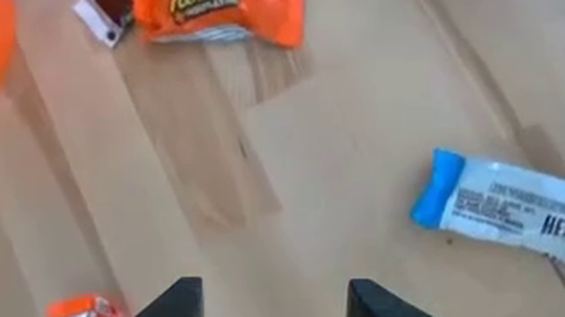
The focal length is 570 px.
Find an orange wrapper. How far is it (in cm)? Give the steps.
Position in the image: (224, 2)
Endpoints: (133, 6), (302, 6)
Size in the image = 302 - 133 = 169 px
Physical size ≈ 7.8 cm
Distance = focal length * physical size / size in the image = 570 * 7.8 / 169 = 26.3 cm
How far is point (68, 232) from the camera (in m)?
0.28
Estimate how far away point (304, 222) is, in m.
0.25
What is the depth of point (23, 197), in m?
0.29
